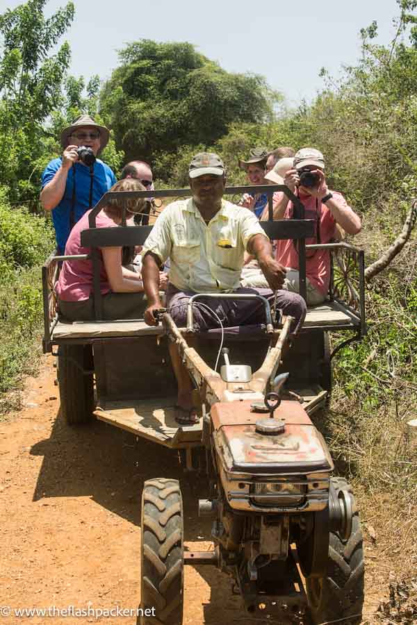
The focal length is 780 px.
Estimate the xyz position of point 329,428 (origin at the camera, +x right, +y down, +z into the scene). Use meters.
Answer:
(0.90, 0.85, 5.77)

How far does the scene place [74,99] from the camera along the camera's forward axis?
16.3 m

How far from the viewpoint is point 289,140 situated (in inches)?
588

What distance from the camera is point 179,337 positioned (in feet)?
12.8

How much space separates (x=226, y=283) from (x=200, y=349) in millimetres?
443

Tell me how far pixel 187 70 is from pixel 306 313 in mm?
30228

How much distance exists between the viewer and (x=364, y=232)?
853cm

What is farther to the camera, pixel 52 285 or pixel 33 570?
pixel 52 285

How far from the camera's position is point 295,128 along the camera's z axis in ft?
53.3

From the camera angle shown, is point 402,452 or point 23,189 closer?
point 402,452

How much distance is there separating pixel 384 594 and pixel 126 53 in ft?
111

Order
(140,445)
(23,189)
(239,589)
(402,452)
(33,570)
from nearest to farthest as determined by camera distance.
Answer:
(239,589) < (33,570) < (402,452) < (140,445) < (23,189)

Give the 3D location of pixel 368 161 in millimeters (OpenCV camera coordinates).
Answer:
(2192, -2068, 10688)

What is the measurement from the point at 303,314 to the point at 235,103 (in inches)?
1084

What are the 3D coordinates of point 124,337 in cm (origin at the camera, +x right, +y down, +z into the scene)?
(-53, 16, 495)

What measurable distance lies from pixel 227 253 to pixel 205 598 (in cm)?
206

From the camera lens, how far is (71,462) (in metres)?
5.62

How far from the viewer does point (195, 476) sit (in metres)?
5.30

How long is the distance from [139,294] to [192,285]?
72 cm

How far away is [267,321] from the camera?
415cm

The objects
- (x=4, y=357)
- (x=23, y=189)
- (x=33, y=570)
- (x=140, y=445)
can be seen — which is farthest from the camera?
(x=23, y=189)

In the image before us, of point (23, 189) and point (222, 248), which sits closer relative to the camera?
point (222, 248)

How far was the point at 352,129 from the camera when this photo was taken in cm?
1214
